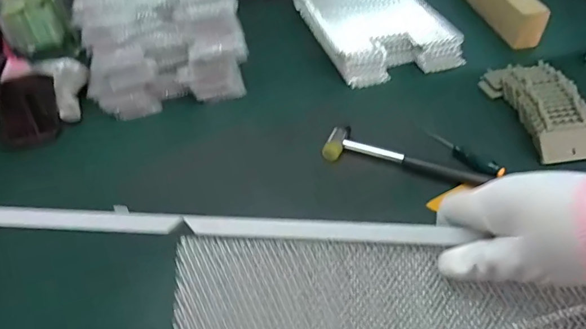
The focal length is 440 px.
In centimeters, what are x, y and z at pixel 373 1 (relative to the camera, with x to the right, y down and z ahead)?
(15.1, -30.5, 82.4)

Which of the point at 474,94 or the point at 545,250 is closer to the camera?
the point at 545,250

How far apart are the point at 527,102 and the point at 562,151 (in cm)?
8.6

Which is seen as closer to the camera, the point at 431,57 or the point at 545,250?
the point at 545,250

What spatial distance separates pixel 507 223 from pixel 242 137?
0.432 meters

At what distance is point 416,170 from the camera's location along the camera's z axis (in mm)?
575

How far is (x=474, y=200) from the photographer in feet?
0.921

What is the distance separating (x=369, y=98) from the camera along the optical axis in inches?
27.11

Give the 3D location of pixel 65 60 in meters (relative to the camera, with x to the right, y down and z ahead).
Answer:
(-0.374, -0.170, 0.721)

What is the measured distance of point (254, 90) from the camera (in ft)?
2.386

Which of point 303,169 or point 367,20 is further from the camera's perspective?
point 367,20

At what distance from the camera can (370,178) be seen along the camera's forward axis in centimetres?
58.7

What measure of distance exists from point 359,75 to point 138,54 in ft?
1.109

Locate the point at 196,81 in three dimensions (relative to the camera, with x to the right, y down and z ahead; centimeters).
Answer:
(-15.1, -12.9, 68.8)

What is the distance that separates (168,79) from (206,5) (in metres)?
0.154

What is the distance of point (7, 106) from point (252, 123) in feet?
1.410

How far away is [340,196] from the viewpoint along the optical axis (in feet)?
1.944

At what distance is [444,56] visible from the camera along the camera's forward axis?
734 millimetres

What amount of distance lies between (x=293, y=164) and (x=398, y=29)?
0.329m

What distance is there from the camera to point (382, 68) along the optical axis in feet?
2.367

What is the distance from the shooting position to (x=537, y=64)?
686mm

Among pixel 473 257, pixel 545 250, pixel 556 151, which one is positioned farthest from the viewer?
pixel 556 151

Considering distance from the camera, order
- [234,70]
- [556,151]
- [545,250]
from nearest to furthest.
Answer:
[545,250], [556,151], [234,70]
